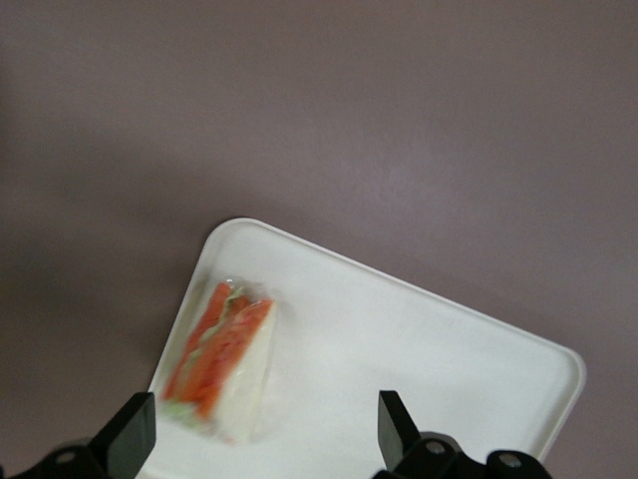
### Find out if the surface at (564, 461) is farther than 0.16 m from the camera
Yes.

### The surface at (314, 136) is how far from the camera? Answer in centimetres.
32.4 cm.

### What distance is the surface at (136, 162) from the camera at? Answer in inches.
12.4 in.

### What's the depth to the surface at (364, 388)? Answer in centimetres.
36.0 cm.

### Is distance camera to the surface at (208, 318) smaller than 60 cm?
Yes.

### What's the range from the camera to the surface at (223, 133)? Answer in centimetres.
31.7 cm.

